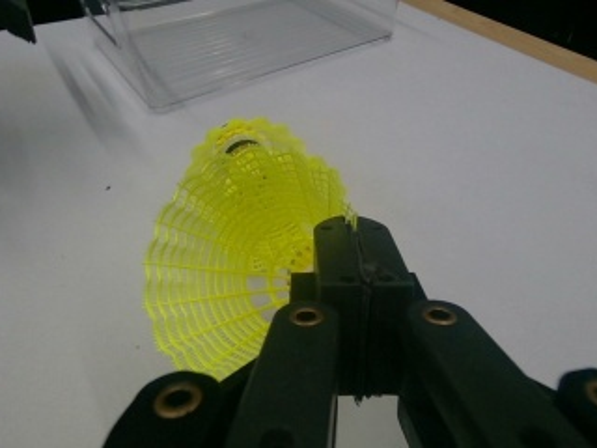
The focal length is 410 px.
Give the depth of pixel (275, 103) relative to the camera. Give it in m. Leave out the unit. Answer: 0.319
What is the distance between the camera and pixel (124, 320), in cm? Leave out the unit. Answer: 18.8
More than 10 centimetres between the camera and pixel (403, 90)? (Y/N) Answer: Y
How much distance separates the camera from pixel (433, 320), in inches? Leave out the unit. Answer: 2.8
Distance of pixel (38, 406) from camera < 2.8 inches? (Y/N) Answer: N
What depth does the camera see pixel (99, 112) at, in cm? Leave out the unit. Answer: 30.9
